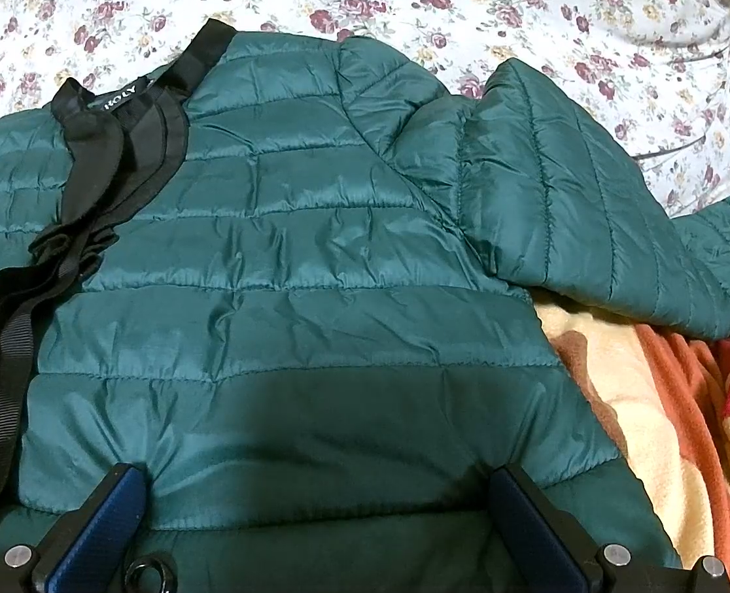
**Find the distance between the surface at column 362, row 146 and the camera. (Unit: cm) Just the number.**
22

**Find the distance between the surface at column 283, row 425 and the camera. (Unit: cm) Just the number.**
10

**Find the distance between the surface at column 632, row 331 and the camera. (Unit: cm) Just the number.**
21

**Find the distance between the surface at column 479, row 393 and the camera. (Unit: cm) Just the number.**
12

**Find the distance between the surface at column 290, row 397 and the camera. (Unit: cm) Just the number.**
11

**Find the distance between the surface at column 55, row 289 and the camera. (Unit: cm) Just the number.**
13

